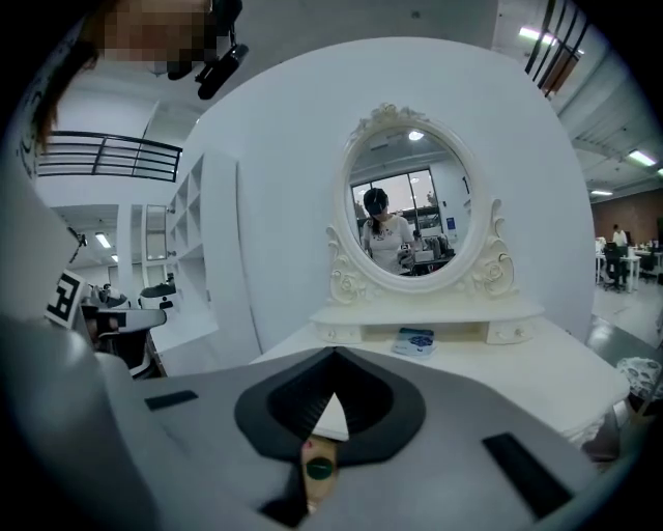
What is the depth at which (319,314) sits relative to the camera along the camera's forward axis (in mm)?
570

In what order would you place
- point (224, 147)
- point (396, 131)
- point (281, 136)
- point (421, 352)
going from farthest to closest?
point (224, 147), point (281, 136), point (396, 131), point (421, 352)

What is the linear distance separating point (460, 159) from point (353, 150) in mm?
384

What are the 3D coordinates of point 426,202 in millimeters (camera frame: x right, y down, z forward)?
(324, -229, 474)

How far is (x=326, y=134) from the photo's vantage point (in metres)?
0.584

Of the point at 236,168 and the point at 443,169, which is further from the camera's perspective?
the point at 236,168

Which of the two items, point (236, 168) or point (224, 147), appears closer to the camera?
point (236, 168)

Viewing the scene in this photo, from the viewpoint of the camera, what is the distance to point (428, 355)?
351mm

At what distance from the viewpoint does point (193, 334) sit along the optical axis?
0.669 m

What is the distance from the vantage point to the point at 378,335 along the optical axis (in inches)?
20.06

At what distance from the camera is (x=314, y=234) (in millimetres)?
675

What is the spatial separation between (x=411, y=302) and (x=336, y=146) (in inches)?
27.18

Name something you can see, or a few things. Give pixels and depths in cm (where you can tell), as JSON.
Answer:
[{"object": "small blue-and-white box", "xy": [416, 339], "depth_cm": 42.5}, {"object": "oval mirror", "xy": [411, 213]}]

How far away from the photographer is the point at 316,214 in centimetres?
65.7

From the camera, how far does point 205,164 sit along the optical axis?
70.2cm

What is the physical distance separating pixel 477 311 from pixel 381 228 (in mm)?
407

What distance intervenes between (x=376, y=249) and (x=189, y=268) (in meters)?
1.528

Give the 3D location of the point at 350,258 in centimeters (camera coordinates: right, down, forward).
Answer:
(6.4, -3.6, 56.5)
